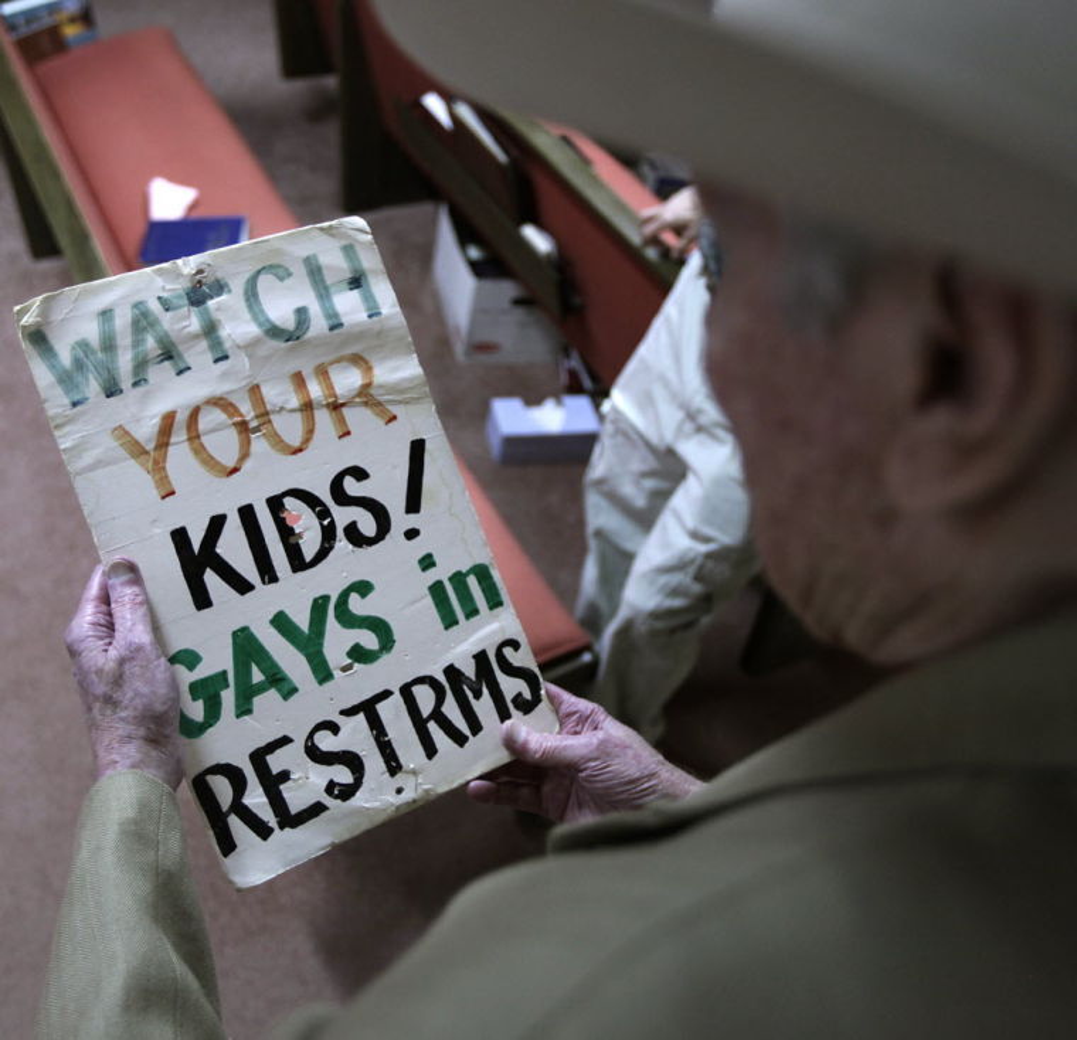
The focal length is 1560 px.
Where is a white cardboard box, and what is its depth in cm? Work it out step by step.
Position in the image: (488, 309)
Edge pixels: (434, 240), (536, 362)
Size in the image = √((536 − 434)² + (362 − 240)²) = 159 px
Physical size ≈ 32.0 cm
Depth = focal length × physical size / size in the image = 1560 × 32.0 / 159 = 314.0 cm
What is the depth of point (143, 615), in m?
1.538
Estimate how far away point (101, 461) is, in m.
1.538
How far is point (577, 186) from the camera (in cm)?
245.1
